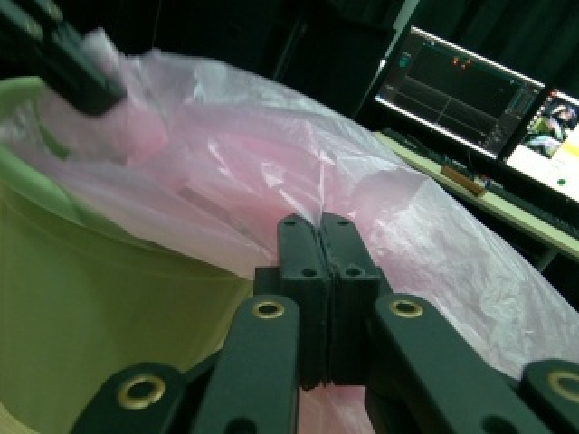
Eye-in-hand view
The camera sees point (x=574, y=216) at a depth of 1.70 meters.
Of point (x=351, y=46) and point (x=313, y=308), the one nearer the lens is point (x=313, y=308).
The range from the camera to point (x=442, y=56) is 1.71 meters.
